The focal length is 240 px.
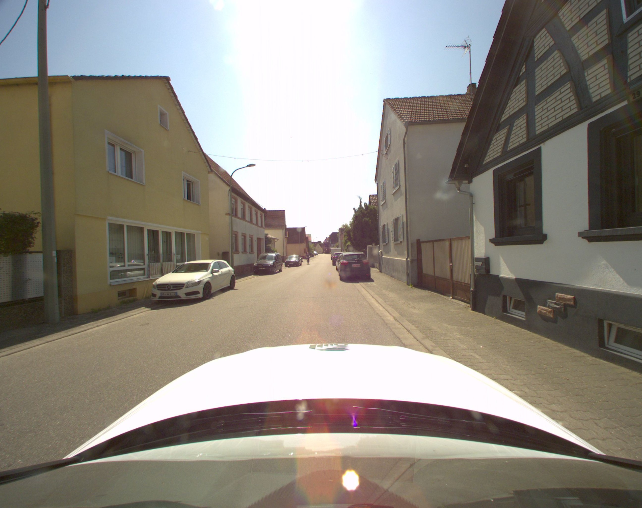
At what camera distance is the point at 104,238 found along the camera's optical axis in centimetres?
778

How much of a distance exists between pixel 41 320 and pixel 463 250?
11.3m

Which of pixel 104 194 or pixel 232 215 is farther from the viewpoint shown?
pixel 232 215

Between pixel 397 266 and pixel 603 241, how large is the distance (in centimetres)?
912

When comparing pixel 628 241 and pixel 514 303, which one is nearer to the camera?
pixel 628 241

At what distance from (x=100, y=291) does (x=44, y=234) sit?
2294 millimetres

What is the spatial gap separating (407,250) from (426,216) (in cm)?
160

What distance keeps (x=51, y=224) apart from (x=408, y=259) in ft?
37.5

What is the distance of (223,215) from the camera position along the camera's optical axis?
58.7ft

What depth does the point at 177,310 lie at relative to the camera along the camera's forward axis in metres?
7.12

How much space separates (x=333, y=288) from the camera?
1025 centimetres

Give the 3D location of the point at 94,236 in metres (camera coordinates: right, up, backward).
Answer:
(-7.17, 0.49, -7.47)

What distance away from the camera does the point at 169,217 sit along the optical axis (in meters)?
10.9

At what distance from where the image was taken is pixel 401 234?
1126 centimetres

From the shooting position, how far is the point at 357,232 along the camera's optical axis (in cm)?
2700

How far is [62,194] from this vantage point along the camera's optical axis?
693 cm

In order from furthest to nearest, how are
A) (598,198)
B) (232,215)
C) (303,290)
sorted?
(232,215), (303,290), (598,198)

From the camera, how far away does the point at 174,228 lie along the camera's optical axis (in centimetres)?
1119

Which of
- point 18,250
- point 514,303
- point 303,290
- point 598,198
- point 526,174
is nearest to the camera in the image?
point 598,198

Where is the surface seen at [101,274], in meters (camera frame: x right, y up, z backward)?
(-7.14, -0.69, -7.65)

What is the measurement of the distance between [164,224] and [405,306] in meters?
10.4

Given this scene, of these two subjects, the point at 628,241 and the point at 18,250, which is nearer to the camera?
the point at 628,241

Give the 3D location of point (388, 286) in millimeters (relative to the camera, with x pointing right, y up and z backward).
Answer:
(2730, -1455, -10433)
